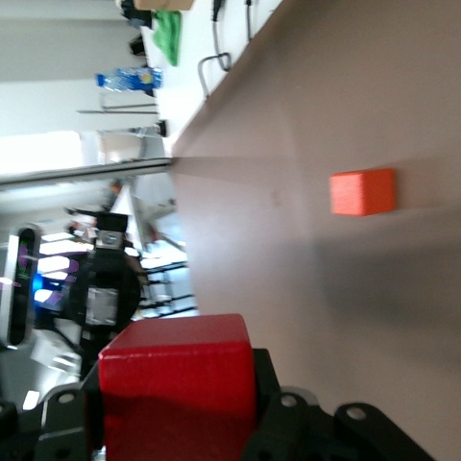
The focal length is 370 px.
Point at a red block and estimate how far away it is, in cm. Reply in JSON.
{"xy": [178, 386], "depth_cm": 12.3}
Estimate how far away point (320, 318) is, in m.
0.60
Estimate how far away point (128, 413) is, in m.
0.12
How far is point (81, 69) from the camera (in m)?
2.52
